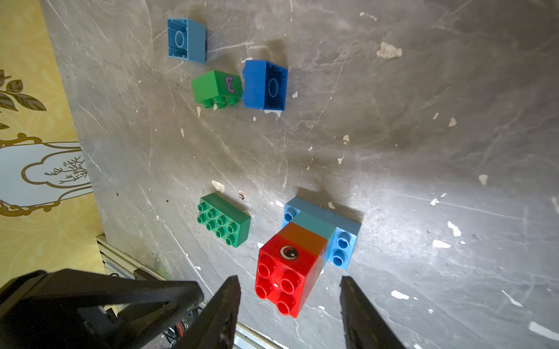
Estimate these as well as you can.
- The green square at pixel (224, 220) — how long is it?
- 66 millimeters
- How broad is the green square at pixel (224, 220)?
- 38 millimeters
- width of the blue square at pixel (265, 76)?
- 35 millimeters
